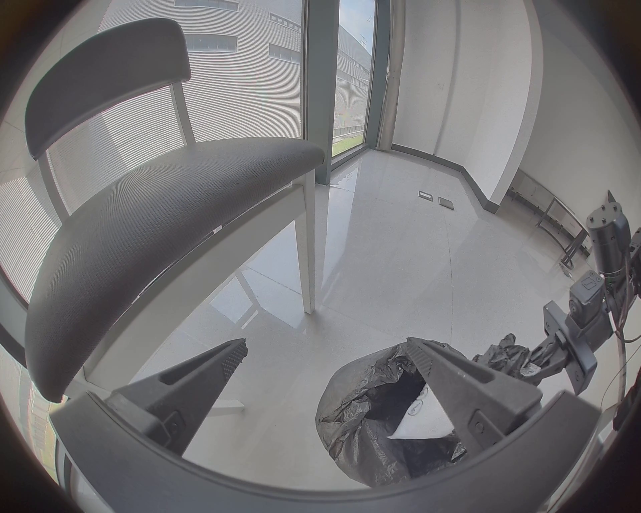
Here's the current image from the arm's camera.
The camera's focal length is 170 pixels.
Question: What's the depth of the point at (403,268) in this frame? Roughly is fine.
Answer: about 64 centimeters

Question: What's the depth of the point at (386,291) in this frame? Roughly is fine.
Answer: about 57 centimeters

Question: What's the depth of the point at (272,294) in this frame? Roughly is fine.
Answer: about 55 centimeters

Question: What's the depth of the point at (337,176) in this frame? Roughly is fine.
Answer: about 124 centimeters

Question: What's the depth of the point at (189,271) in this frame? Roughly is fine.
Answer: about 12 centimeters

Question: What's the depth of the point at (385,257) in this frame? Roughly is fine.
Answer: about 68 centimeters

